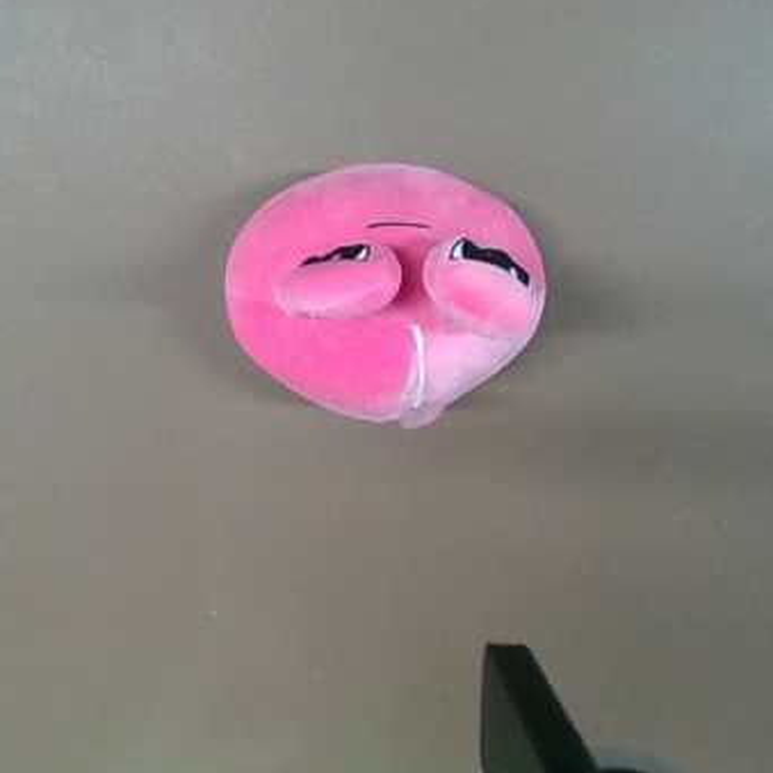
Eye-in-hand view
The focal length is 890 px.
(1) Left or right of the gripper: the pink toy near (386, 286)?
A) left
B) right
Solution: B) right
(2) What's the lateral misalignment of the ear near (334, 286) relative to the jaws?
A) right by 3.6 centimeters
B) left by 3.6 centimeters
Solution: A) right by 3.6 centimeters
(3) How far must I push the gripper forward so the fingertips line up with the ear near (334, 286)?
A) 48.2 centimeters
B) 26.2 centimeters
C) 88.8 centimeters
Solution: B) 26.2 centimeters
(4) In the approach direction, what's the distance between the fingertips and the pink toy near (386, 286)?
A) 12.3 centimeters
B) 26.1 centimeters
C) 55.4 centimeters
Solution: B) 26.1 centimeters
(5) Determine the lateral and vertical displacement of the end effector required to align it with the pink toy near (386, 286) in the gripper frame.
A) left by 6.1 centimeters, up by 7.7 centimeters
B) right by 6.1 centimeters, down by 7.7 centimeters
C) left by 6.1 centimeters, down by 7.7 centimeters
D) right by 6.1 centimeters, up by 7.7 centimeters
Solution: D) right by 6.1 centimeters, up by 7.7 centimeters
